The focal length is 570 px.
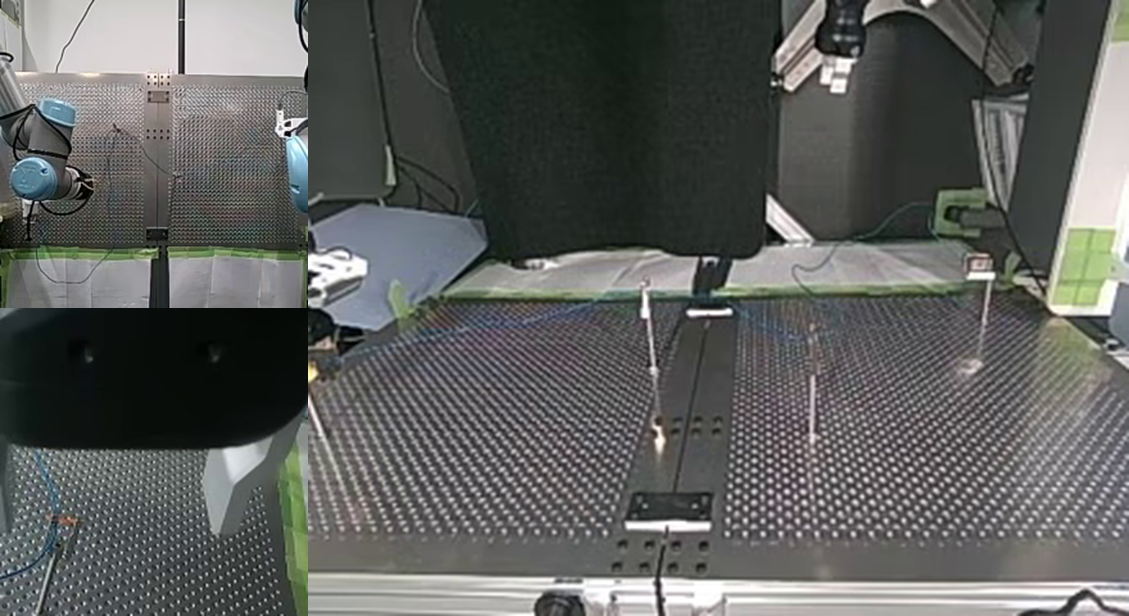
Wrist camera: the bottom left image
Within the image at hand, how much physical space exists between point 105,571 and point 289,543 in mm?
311

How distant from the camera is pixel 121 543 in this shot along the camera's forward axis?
2.584ft

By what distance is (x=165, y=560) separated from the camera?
0.79 m

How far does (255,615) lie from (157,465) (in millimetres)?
297

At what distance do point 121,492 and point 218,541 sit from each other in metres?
0.16

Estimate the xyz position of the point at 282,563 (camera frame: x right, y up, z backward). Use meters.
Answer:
(0.182, -0.147, -0.856)

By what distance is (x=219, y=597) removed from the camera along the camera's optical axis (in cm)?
76.7

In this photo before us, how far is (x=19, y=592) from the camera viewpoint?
0.67m

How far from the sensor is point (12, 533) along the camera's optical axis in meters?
0.74

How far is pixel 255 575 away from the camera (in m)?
0.82

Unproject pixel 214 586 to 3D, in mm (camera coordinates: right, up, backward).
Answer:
(80, -167, -780)

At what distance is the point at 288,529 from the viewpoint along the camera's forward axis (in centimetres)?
92.3

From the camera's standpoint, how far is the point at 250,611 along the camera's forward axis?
766 millimetres

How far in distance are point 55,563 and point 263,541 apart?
1.077ft

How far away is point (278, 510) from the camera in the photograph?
953 millimetres

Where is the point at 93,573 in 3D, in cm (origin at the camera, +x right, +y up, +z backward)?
(-7.7, -14.4, -73.2)
